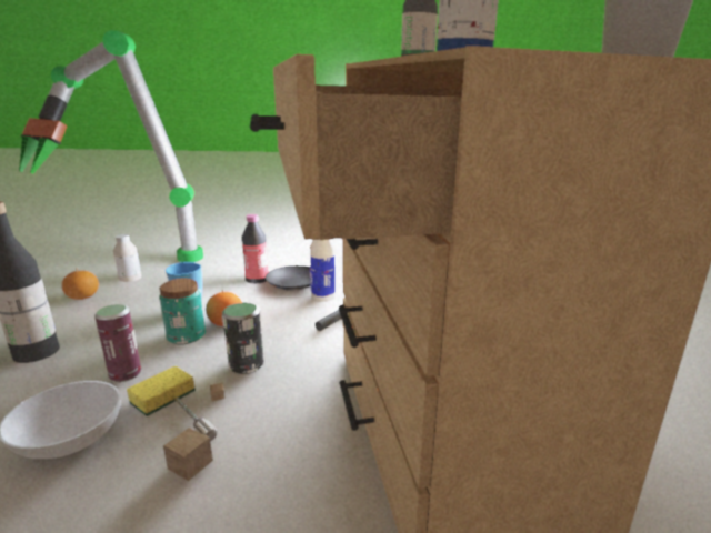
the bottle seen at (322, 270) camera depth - 1140 mm
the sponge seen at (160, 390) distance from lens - 801 mm
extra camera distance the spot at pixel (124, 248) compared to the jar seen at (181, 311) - 307 mm
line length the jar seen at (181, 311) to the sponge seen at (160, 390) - 198 mm
